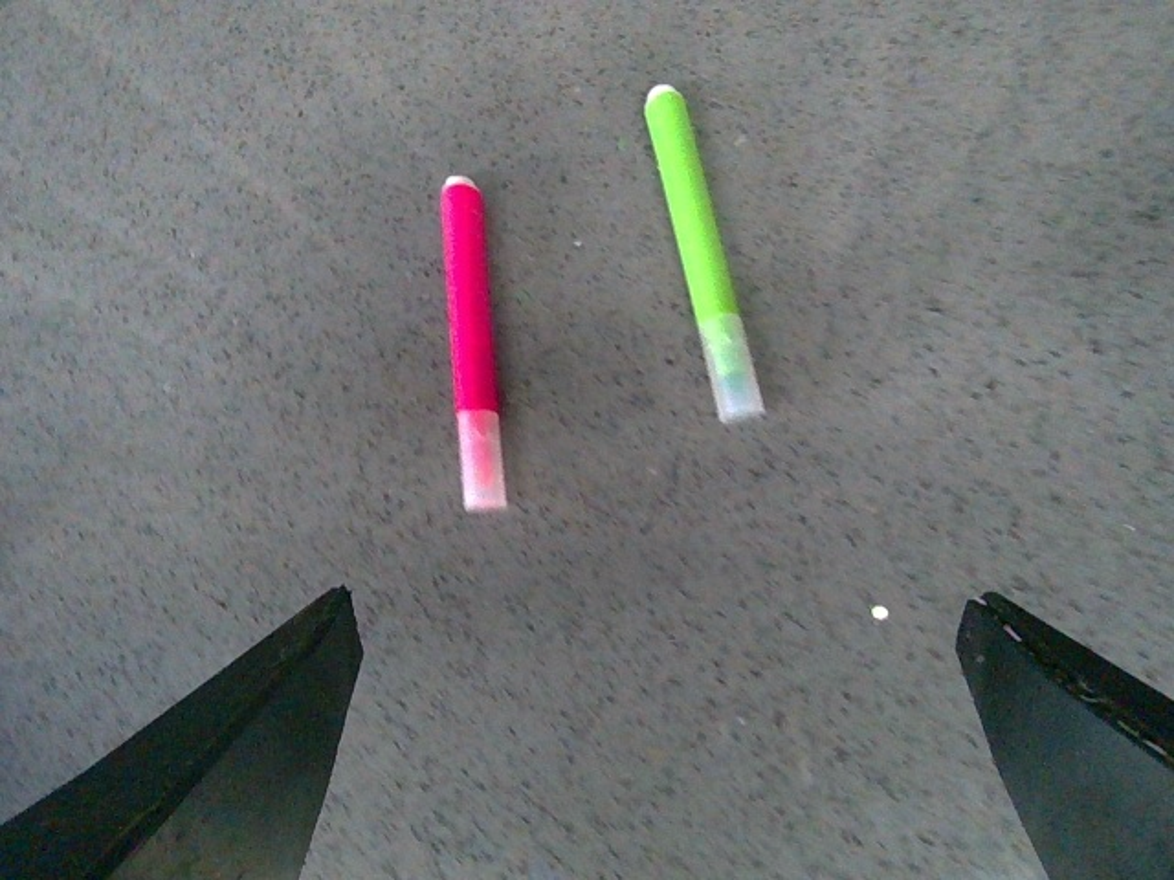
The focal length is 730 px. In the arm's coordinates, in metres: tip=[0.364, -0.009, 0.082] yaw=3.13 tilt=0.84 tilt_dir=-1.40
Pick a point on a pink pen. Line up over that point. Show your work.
Pink pen: pixel (463, 209)
Spot straight below the gripper: (699, 649)
Error right in the image ≈ -0.085 m
Error up in the image ≈ 0.165 m
Image right, in the arm's axes = (cos(yaw), sin(yaw)) = (cos(3.13), sin(3.13)) = (-1.000, 0.012)
Image up, in the arm's axes = (-sin(yaw), cos(yaw)) = (-0.012, -1.000)
Move = error right · image right + error up · image up = -0.085 · (-1.000, 0.012) + 0.165 · (-0.012, -1.000) = (0.083, -0.166) m
Target = tip + move = (0.364, -0.009) + (0.083, -0.166) = (0.447, -0.175) m
Length of the move = √(0.083² + (-0.166)²) = 0.186 m
Lined up already (within 0.02 m)? 0.186 ≥ 0.02, so no
